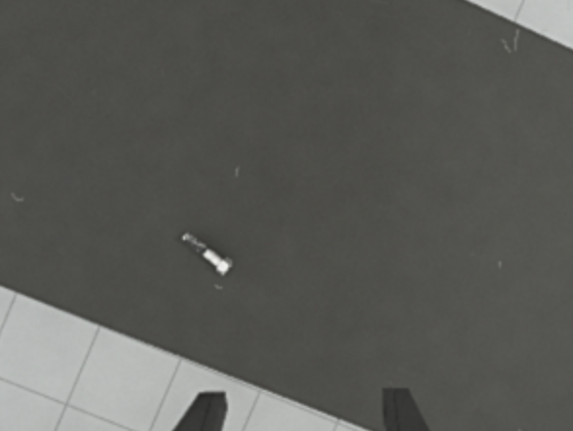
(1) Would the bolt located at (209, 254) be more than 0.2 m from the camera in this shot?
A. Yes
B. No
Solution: A. Yes
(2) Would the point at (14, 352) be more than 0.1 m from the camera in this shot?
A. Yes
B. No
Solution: A. Yes
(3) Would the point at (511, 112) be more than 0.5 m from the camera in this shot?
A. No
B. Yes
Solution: A. No
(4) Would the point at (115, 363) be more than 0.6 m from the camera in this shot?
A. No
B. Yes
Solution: A. No
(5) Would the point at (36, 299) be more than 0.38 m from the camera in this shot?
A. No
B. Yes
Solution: A. No
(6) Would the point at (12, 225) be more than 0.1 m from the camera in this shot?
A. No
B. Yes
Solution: B. Yes
